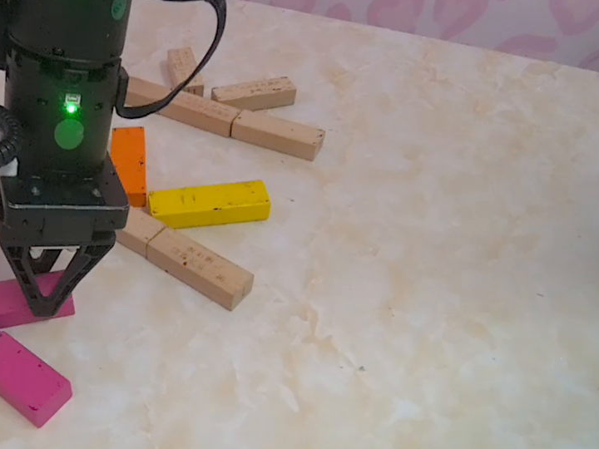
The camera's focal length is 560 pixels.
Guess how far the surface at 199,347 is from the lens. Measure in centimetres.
Approximately 35.0 cm

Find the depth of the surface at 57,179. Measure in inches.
Approximately 10.8 in

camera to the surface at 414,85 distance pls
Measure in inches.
Approximately 24.9 in

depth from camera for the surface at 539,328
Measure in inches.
Approximately 16.3 in

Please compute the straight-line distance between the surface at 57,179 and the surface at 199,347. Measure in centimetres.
Approximately 13.7 cm

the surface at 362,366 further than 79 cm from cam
Nope

